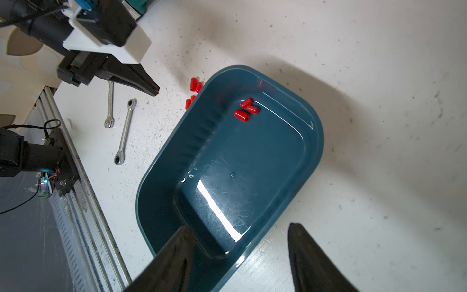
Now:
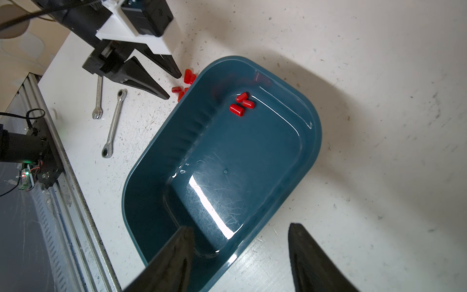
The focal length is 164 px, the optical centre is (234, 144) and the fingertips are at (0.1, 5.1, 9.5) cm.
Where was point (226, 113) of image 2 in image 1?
[232, 119]
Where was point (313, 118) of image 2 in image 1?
[315, 121]
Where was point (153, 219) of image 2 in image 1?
[164, 223]
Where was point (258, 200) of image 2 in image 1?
[264, 203]
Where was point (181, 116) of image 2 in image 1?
[188, 123]
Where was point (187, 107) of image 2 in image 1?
[194, 114]
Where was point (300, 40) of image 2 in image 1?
[301, 45]
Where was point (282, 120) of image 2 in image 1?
[286, 124]
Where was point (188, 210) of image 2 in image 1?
[197, 213]
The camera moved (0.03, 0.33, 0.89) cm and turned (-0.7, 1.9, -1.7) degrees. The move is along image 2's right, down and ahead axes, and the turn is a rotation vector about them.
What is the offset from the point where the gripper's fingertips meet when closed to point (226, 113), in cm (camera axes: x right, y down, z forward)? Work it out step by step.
In image 1: (232, 119)
Lens distortion: small
With the camera's turn undone = (232, 119) rotated by (0.7, -1.9, 1.7) degrees = (227, 117)
Shift in y = 117 - 113 = 4 px, too small to triangulate
Estimated depth ~ 25.2 cm
Right of the camera ~ -1.3 cm
Down from the camera ~ -4.3 cm
From the fingertips = (right, down, depth) - fingertips = (-1.3, -4.3, 25.2) - (0.1, 5.1, 9.5) = (-1.4, -9.4, 15.7) cm
Would closing now pinch that exact spot? no
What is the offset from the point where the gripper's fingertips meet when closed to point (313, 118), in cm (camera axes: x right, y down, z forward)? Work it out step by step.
In image 1: (315, 121)
Lens distortion: small
With the camera's turn undone = (315, 121) rotated by (0.7, -1.9, 1.7) degrees = (309, 122)
Shift in x = 309 - 313 = -4 px, too small to triangulate
Estimated depth ~ 15.4 cm
Right of the camera = (x - centre x) * depth / focal length = (313 - 234) * 15.4 / 164 = 7.4 cm
Down from the camera = (y - centre y) * depth / focal length = (118 - 144) * 15.4 / 164 = -2.4 cm
From the fingertips = (right, down, depth) - fingertips = (7.4, -2.4, 15.4) - (0.1, 5.1, 9.5) = (7.3, -7.5, 5.9) cm
Would closing now pinch that exact spot? no
